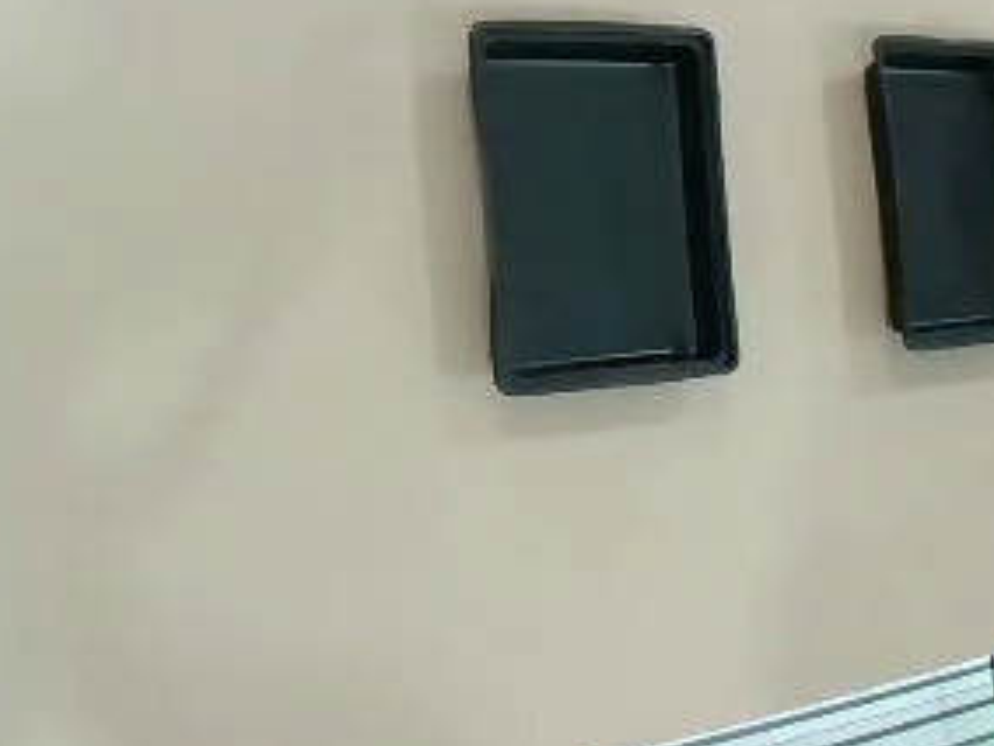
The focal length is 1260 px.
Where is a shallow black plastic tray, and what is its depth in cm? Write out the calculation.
Location: (957, 106)
Edge pixels: (950, 44), (982, 340)
Size in pixels = sqrt((982 - 950)^2 + (340 - 44)^2) = 298 px
True size: about 18.8 cm
Distance = focal length * true size / size in pixels = 1260 * 18.8 / 298 = 79.5 cm
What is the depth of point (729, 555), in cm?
71.3
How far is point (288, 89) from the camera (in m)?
0.590
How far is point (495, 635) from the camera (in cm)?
64.9
